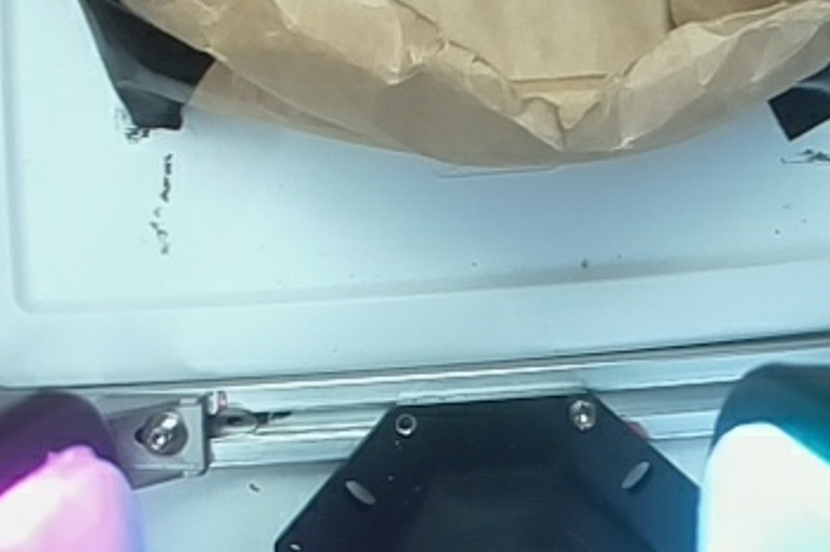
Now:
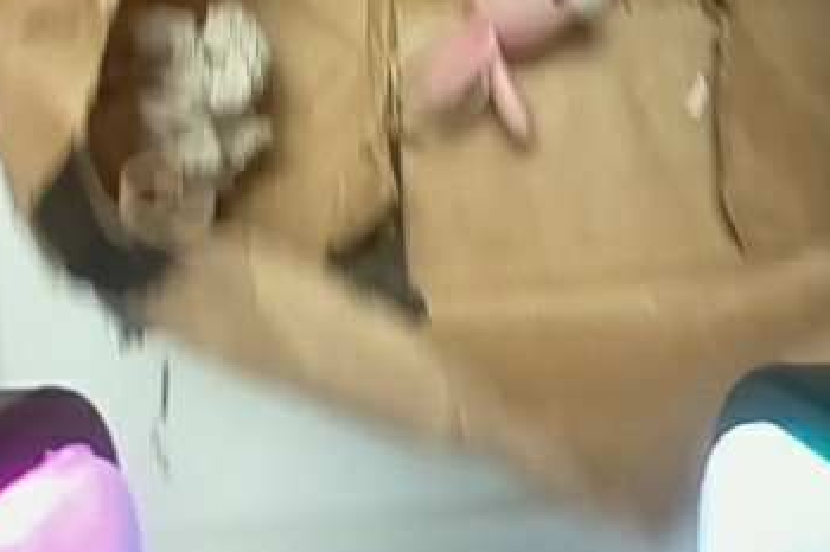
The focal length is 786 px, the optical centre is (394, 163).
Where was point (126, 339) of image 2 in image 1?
[134, 130]
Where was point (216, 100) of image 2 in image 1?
out of view
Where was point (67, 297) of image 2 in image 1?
[82, 96]
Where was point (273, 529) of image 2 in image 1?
[260, 304]
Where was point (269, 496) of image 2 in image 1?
[257, 274]
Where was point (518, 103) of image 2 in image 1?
out of view
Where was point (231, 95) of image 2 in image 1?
out of view
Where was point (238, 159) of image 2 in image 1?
out of view
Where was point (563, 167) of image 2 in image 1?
out of view
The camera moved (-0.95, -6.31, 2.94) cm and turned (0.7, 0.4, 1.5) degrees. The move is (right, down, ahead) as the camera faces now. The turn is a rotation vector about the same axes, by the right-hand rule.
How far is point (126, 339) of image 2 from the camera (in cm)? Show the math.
In image 1: (134, 130)
Lens distortion: small
Without the rotation = (134, 130) rotated by (-0.7, -0.4, -1.5) degrees = (127, 146)
Disparity in y = 146 − 339 = -193 px
Pixels from centre = 146 − 163 = -17 px
Depth = (focal length × move down − pixels from centre × move ahead) ÷ disparity = (786 × (-6.31) − (-17) × 2.94) ÷ (-193) = (-4959.66 − (-49.98)) ÷ (-193) = -4909.68 ÷ (-193) = 25.4 cm
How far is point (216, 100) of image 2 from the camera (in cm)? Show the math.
In image 1: out of view, so can't triangulate
Depth by eye ≈ 22.2 cm
